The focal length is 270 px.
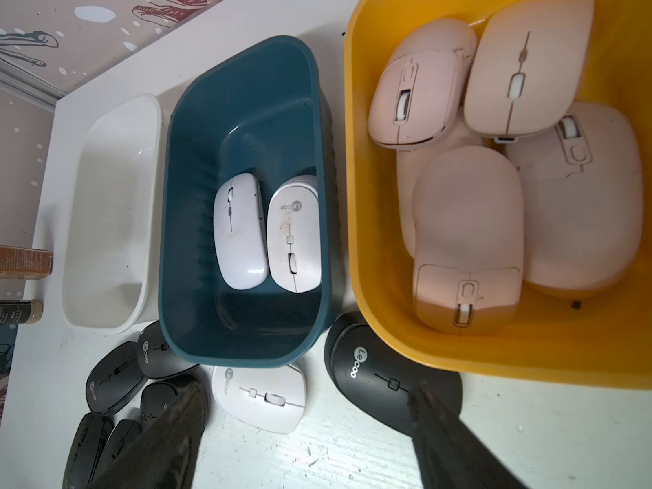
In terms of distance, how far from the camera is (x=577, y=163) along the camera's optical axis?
0.159 metres

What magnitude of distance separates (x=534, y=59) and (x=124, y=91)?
54.8 centimetres

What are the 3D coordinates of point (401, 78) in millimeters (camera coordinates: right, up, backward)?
(51, 106, -190)

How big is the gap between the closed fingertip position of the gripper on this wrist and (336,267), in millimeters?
110

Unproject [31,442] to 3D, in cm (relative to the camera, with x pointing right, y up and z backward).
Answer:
(-45.9, -28.8, -39.6)

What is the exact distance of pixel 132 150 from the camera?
369 mm

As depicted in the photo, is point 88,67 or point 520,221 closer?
point 520,221

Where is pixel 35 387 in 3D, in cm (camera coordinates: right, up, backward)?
(-47.2, -21.6, -41.3)

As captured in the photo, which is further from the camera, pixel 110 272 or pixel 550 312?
pixel 110 272

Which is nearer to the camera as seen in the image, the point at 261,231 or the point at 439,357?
the point at 439,357

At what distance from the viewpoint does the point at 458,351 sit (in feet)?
0.511

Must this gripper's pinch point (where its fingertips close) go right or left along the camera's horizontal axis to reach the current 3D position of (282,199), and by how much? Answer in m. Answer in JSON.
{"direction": "left", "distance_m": 0.033}

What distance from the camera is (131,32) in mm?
449

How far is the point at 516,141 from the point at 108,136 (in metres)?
0.445

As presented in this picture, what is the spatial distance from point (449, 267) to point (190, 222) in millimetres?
235

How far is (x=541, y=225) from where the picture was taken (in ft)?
0.546

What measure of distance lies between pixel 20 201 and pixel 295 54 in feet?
2.245

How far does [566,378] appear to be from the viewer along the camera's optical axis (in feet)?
0.417

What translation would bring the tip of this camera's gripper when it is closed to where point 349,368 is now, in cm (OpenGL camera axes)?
(2.2, -3.2, -10.2)

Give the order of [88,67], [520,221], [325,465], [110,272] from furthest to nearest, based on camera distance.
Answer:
[88,67]
[110,272]
[325,465]
[520,221]

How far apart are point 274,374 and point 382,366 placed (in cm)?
9.3

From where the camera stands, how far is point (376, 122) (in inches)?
7.87

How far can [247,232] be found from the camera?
25.6 centimetres

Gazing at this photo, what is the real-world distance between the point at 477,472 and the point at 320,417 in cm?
19.4

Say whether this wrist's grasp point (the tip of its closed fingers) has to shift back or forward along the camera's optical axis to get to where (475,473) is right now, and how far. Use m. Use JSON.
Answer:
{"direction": "back", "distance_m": 0.032}

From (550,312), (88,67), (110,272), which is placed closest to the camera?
(550,312)

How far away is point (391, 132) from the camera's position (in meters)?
0.193
